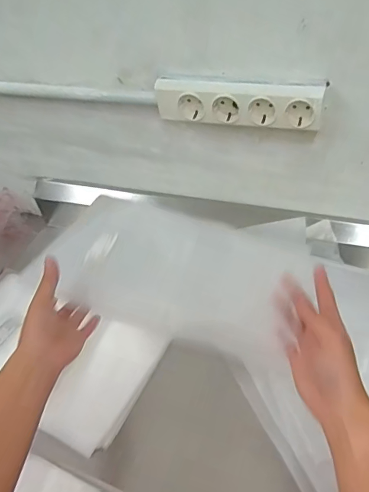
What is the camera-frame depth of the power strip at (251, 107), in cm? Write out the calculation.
Edge pixels: (156, 101), (323, 107)
Real size across the view ≈ 23.7 cm
Size in pixels = sqrt((323 - 156)^2 + (107 - 101)^2) = 167 px
Focal length ≈ 400 px
Distance from the camera = focal length * real size / size in pixels = 400 * 23.7 / 167 = 56.8 cm
